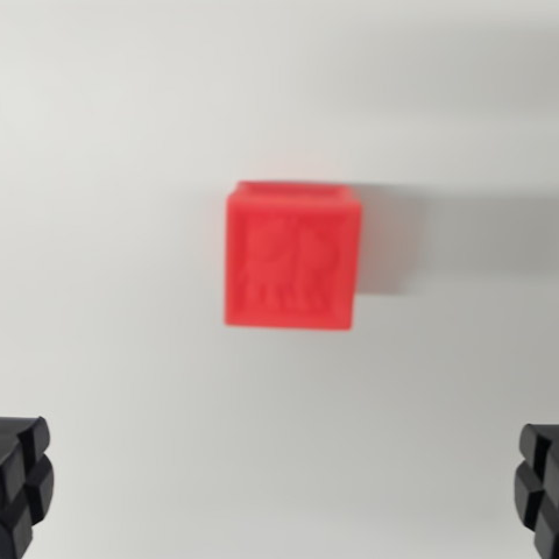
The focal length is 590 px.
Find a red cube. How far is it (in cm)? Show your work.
Pixel: (292, 233)
Edge pixels: (226, 252), (357, 258)
Apparent span = √((357 - 226)² + (258 - 252)²) = 131 px
True span ≈ 5.2 cm
Depth = focal length × true span / apparent span = 590 × 5.2 / 131 = 23.4 cm
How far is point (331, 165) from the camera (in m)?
0.274
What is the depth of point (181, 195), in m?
0.278
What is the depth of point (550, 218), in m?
0.280
